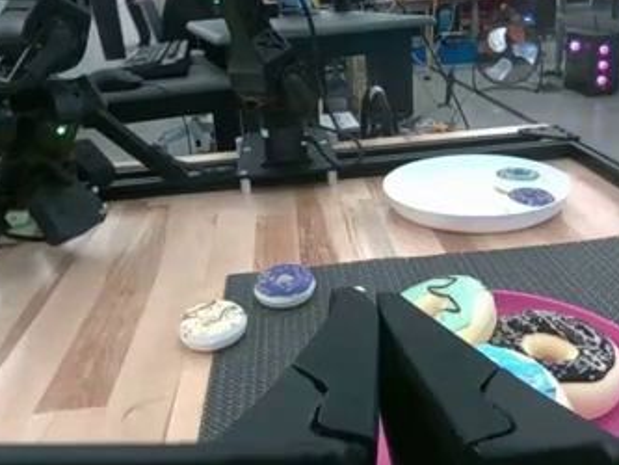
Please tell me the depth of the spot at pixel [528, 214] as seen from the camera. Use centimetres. 56.0 cm
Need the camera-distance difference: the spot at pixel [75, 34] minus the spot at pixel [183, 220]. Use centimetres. -16.1 cm
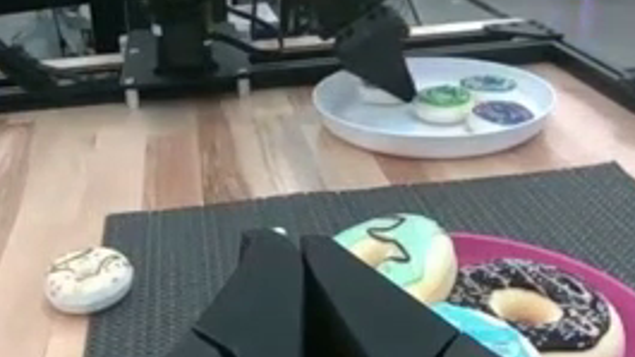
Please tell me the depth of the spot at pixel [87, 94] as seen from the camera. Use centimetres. 73.0 cm
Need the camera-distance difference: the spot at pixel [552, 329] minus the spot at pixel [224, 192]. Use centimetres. -20.1 cm
